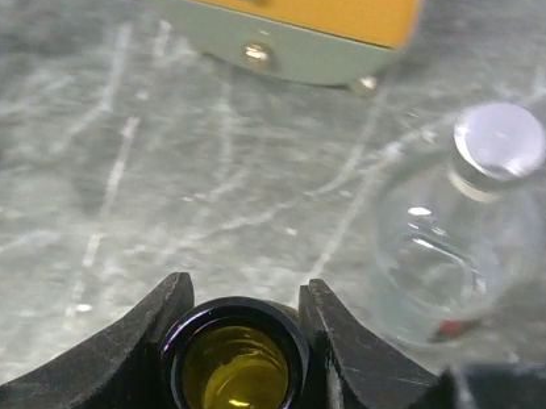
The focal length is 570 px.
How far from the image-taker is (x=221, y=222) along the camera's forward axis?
47.1cm

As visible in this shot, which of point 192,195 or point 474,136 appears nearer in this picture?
point 474,136

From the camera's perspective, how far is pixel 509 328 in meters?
0.412

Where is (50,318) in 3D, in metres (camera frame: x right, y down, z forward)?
(-0.179, 0.092, 0.456)

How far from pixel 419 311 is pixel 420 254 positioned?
0.042m

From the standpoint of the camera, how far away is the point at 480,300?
0.982 feet

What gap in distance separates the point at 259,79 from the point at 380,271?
25.8cm

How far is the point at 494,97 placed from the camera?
48.7cm

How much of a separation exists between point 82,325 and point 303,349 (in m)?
0.371

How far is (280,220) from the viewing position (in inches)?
18.35

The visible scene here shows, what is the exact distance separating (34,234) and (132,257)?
0.302 ft

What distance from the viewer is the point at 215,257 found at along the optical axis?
0.460m

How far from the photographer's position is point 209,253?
0.462m

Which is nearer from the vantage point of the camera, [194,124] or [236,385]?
[236,385]

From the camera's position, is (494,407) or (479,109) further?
(479,109)

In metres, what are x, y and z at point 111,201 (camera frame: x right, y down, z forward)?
(-0.139, -0.002, 0.491)

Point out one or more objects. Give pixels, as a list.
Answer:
- clear glass bottle (458, 224)

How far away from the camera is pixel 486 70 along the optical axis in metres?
0.498
